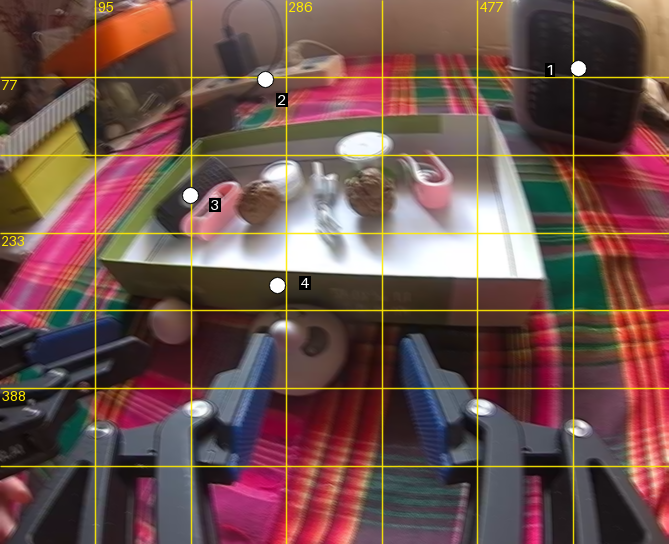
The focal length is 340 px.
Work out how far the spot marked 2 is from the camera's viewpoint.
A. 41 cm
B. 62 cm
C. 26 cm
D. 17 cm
A.
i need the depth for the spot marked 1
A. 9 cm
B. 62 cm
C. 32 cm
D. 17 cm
D.
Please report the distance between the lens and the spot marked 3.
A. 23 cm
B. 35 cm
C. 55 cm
A.
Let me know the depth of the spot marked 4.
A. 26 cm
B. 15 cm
B.
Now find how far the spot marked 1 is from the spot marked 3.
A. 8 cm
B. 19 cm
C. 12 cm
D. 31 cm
D.
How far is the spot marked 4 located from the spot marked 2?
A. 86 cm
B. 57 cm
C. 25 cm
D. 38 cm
D.
